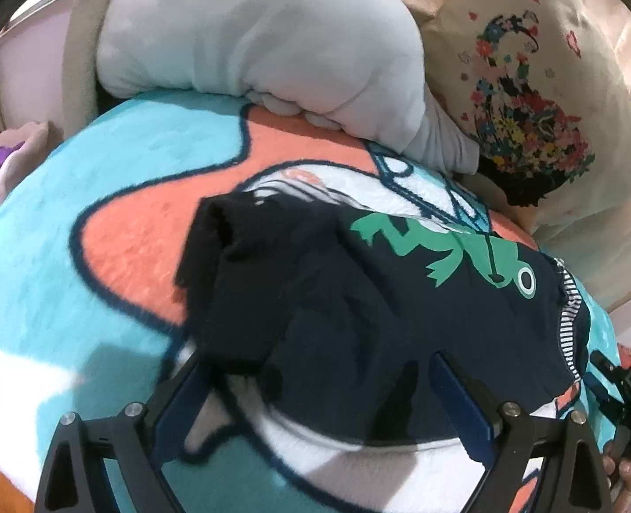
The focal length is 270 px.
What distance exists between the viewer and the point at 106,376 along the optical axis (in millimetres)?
88

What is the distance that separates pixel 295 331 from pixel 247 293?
0.027 meters

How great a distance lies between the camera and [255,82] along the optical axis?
8.18 inches

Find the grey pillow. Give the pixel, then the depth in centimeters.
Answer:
[259,53], 17.3 centimeters

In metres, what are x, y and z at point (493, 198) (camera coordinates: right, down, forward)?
(0.232, -0.080, 0.294)

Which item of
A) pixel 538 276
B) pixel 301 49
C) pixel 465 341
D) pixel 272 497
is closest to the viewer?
pixel 272 497

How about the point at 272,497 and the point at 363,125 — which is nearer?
the point at 272,497

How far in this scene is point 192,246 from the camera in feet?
0.397

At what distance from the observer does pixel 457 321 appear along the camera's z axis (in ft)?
0.490

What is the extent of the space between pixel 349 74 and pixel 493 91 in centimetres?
14.0

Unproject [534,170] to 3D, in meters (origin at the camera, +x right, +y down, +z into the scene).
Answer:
(0.239, -0.101, 0.215)

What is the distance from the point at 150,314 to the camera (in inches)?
4.58

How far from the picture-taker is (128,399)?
0.086 m

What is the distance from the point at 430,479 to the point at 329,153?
0.269 meters

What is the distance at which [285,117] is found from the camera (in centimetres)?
25.6

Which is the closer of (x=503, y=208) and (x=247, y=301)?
(x=247, y=301)

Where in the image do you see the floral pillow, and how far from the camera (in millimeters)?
(522, 110), 174 millimeters

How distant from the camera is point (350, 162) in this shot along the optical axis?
0.243 meters

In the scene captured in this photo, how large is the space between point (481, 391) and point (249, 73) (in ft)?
0.882
